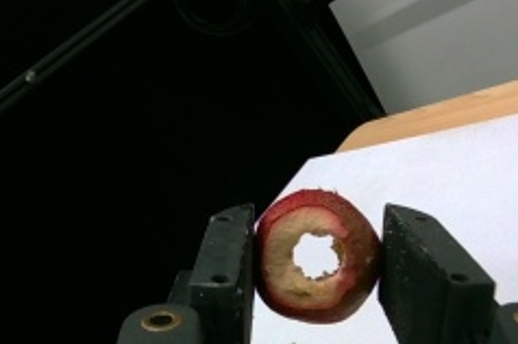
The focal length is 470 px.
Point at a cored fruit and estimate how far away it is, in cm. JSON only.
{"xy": [318, 299], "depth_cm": 8.3}
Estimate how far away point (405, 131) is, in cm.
54.6
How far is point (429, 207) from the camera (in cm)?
37.2
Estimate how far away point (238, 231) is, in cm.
9.0
